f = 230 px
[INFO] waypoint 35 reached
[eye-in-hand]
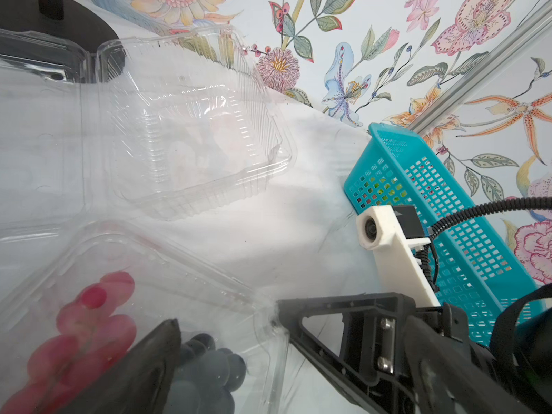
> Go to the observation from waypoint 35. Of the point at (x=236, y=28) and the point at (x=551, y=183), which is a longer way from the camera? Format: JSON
{"estimate": "point at (x=551, y=183)"}
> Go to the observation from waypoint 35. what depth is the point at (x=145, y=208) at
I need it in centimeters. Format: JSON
{"estimate_cm": 20.2}
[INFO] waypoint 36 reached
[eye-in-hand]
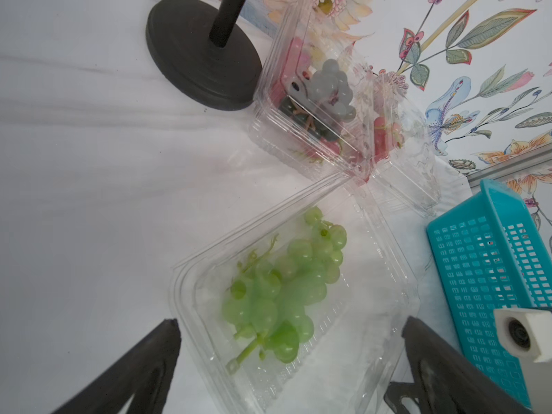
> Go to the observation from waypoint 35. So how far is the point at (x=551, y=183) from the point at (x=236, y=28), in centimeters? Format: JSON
{"estimate_cm": 67.8}
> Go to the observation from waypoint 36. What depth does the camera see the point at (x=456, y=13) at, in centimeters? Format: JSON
{"estimate_cm": 28.1}
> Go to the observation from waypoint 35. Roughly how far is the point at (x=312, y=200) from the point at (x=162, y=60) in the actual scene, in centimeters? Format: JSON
{"estimate_cm": 26.6}
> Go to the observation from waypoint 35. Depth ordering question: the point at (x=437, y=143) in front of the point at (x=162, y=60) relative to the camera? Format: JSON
{"estimate": false}
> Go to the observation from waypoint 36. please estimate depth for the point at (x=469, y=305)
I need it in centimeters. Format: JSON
{"estimate_cm": 31.3}
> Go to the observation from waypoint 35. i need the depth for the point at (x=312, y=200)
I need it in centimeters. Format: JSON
{"estimate_cm": 33.1}
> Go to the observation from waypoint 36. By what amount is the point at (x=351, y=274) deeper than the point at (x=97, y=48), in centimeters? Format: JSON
{"estimate_cm": 7.1}
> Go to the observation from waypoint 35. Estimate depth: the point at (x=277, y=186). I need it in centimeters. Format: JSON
{"estimate_cm": 30.5}
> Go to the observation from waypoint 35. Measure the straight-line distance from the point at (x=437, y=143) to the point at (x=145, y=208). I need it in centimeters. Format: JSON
{"estimate_cm": 73.5}
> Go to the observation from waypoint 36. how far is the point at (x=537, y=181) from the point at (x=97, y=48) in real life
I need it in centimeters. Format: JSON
{"estimate_cm": 87.3}
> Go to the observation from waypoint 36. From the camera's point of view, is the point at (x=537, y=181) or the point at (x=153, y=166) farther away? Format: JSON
{"estimate": "point at (x=537, y=181)"}
